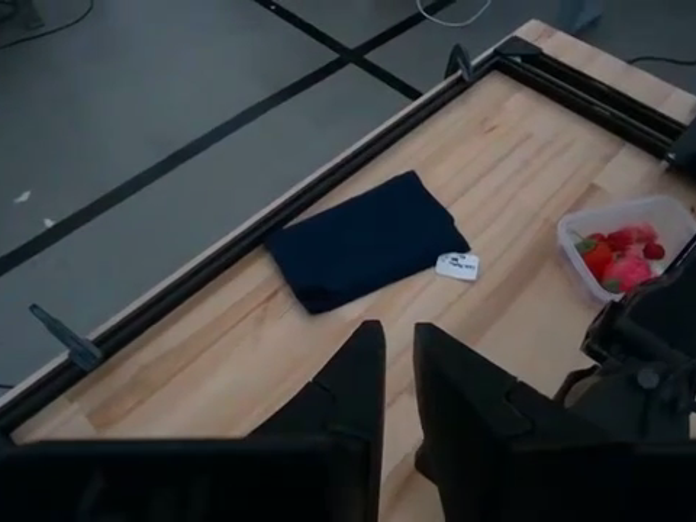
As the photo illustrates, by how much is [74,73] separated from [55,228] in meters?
0.891

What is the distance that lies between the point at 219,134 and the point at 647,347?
185.1 centimetres

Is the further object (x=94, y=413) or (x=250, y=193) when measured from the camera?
(x=250, y=193)

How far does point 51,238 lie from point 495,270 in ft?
5.176

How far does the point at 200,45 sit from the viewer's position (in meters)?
2.267

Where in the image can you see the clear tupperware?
(621, 248)

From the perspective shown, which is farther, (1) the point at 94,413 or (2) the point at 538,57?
(2) the point at 538,57

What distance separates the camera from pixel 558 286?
57.8cm

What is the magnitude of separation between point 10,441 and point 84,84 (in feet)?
6.705

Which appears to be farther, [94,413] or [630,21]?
[630,21]

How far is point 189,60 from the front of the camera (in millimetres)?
2198

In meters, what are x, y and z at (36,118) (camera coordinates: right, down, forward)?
(-1.277, -0.586, 1.935)

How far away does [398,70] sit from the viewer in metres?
2.226

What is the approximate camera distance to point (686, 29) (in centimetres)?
251.0

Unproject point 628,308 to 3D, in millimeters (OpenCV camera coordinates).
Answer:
(217, 37, 358)

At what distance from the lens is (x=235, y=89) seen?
2.100 meters

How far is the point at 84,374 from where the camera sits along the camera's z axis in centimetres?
49.8

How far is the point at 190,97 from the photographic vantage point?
80.88 inches
